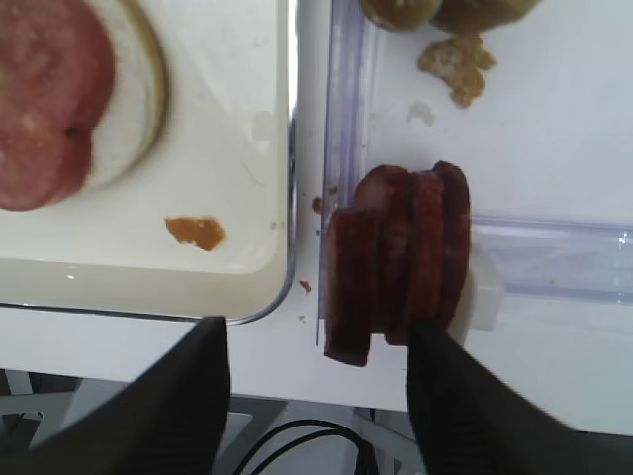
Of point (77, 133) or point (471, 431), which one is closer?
point (471, 431)

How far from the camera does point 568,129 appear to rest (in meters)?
0.182

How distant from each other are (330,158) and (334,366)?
0.343 feet

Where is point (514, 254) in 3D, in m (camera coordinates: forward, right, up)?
(0.203, 0.082, -0.013)

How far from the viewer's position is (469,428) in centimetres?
7.7

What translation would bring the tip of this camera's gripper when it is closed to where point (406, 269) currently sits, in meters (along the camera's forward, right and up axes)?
(0.025, 0.026, 0.019)

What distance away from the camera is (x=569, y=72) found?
0.574 ft

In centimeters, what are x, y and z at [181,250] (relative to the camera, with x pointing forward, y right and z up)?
(21.8, -6.2, -1.3)

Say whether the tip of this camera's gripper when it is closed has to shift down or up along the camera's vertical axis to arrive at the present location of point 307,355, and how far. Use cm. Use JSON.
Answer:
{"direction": "down", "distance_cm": 3.2}

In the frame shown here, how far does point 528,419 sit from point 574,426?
195 millimetres

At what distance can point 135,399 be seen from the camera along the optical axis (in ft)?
0.265

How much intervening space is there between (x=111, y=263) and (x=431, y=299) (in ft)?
0.503

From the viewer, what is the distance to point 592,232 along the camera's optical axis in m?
0.196

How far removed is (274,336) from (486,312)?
0.108 m

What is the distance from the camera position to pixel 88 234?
0.220 meters

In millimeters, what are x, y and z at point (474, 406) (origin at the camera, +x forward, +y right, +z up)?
(78, 25, -30)

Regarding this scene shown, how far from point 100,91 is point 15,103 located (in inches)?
1.26

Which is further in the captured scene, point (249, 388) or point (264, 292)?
point (249, 388)

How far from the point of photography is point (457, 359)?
0.094 meters

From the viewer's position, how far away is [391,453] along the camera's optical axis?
379 mm

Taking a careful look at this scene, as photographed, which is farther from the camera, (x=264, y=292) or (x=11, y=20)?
(x=264, y=292)

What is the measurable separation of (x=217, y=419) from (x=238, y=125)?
0.119 meters

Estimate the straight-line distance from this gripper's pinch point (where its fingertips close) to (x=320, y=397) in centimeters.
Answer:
13.7

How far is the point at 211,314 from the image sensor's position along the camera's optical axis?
20.3 centimetres

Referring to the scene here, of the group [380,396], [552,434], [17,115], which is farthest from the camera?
[380,396]

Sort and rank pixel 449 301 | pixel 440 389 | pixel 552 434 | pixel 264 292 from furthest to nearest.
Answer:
pixel 264 292
pixel 449 301
pixel 440 389
pixel 552 434

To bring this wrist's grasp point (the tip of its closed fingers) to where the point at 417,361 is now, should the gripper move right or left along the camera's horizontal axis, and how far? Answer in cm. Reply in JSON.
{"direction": "right", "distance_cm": 2.2}
